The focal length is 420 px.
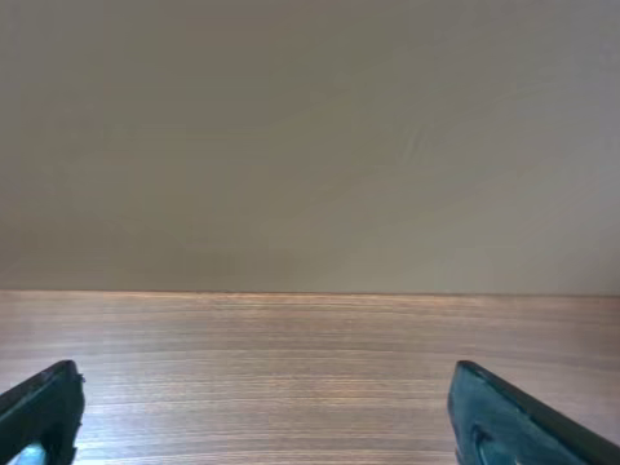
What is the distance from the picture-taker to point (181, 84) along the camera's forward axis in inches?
15.19

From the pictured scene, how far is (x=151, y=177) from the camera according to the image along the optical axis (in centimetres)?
47.6

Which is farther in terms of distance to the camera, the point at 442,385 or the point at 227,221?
the point at 442,385

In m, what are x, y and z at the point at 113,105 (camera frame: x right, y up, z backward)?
(-0.195, 0.126, -0.397)

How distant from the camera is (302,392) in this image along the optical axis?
0.578 meters

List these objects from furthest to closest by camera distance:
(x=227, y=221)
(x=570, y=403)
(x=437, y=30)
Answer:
1. (x=570, y=403)
2. (x=227, y=221)
3. (x=437, y=30)

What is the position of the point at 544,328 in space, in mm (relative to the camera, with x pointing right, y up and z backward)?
(357, -148, -675)

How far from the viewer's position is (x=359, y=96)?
0.409 metres

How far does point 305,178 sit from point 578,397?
0.486 m

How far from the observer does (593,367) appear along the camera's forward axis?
639 mm

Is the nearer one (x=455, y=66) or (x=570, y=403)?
(x=455, y=66)

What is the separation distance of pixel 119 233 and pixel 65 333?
0.198 metres

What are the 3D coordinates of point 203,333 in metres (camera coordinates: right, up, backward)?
(-0.162, -0.154, -0.622)

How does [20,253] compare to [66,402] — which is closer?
[66,402]

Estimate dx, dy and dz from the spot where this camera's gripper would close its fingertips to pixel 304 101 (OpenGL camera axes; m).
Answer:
(0.004, 0.161, -0.314)

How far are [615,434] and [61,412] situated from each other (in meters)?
0.703

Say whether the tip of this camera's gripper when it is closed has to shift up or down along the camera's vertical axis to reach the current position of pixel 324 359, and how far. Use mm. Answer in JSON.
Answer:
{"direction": "down", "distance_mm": 151}

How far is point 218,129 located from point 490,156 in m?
0.296

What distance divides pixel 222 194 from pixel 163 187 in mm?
72

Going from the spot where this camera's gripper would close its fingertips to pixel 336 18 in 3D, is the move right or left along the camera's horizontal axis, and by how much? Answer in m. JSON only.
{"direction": "right", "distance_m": 0.032}

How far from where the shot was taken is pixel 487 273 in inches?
25.98

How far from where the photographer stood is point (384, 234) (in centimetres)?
57.7

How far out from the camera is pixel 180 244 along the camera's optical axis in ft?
1.892

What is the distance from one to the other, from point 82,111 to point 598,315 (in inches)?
30.93

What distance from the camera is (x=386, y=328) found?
2.145 ft

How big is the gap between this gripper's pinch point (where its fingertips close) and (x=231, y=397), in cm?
51.7

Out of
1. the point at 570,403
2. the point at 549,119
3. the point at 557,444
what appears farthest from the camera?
the point at 570,403
